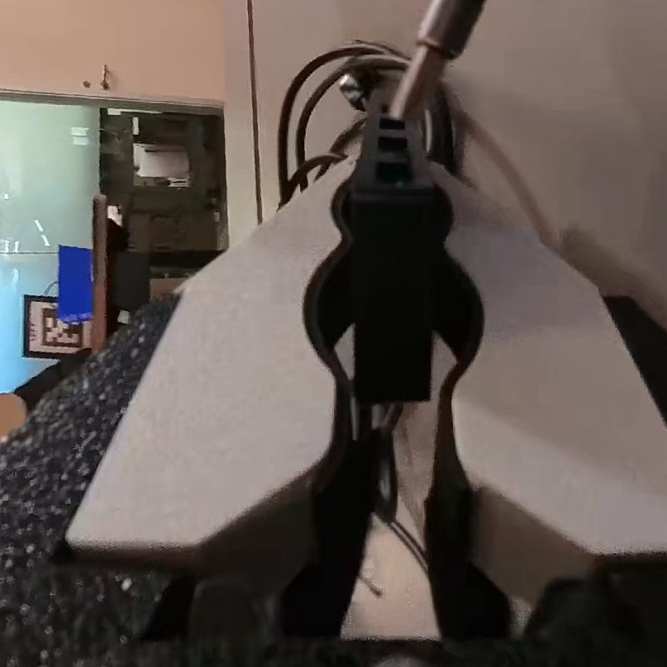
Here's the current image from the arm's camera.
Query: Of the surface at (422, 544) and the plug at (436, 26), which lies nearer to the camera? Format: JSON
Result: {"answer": "plug at (436, 26)"}
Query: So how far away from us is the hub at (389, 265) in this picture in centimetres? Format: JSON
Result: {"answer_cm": 8.9}
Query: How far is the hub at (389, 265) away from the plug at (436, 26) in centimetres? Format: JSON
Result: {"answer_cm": 4.0}
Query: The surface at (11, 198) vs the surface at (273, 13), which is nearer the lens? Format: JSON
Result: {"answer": "surface at (273, 13)"}
